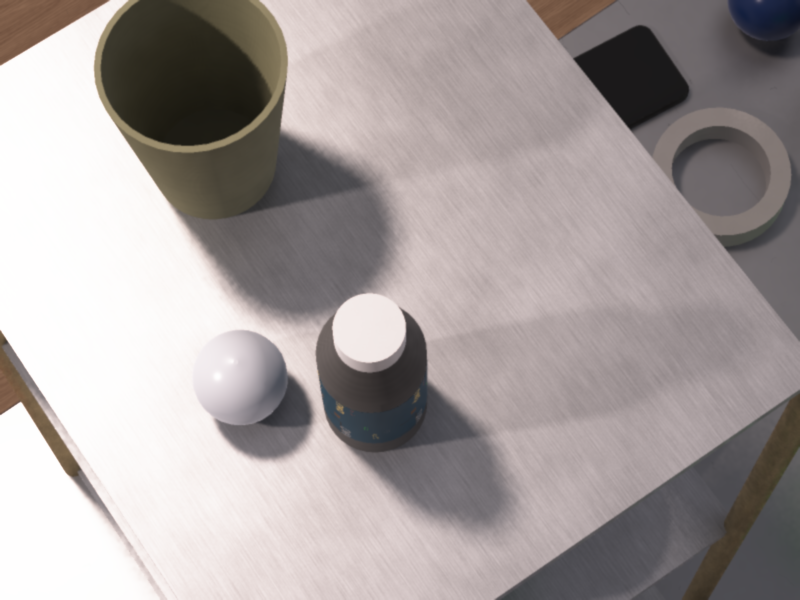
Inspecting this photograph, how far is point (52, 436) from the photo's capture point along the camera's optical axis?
4.714 feet

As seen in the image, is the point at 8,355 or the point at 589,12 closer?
the point at 8,355

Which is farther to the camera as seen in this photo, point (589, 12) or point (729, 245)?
point (589, 12)

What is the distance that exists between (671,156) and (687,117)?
0.118 feet

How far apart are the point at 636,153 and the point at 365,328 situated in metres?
0.20

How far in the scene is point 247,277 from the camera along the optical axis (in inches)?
37.97

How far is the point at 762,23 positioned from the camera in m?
1.60

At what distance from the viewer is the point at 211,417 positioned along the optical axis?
0.94m

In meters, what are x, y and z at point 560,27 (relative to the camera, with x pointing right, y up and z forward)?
(0.203, 0.345, 2.613)

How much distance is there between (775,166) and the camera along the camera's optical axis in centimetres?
158.7

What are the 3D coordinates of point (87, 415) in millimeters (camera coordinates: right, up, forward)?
(-143, -53, 942)

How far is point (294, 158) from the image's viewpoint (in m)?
0.98

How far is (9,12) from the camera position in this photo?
2.63 metres

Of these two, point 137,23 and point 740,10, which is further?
point 740,10

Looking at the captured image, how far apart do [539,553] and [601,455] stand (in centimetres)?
5.4

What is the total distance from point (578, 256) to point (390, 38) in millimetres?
145

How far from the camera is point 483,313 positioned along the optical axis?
95.7 centimetres
